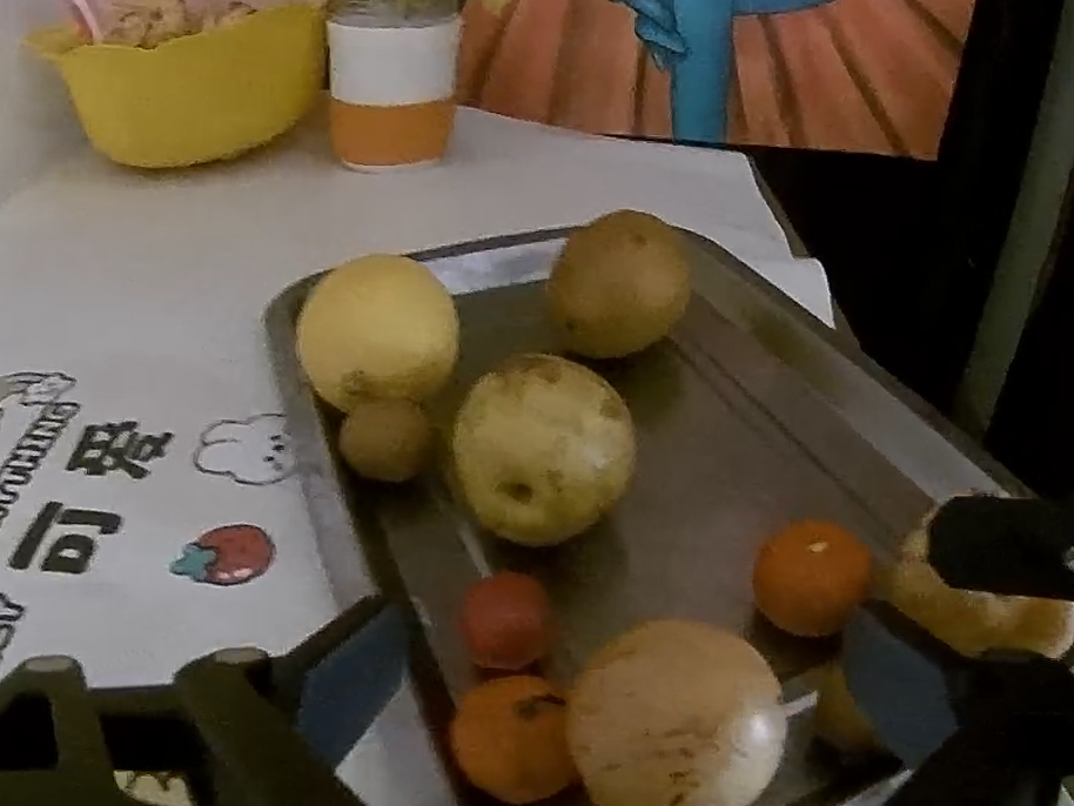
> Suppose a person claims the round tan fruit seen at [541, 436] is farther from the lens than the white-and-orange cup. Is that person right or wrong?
wrong
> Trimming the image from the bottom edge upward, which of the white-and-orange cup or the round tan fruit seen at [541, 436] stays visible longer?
the white-and-orange cup
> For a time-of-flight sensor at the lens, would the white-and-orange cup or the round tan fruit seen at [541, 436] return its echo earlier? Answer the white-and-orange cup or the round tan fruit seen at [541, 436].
the round tan fruit
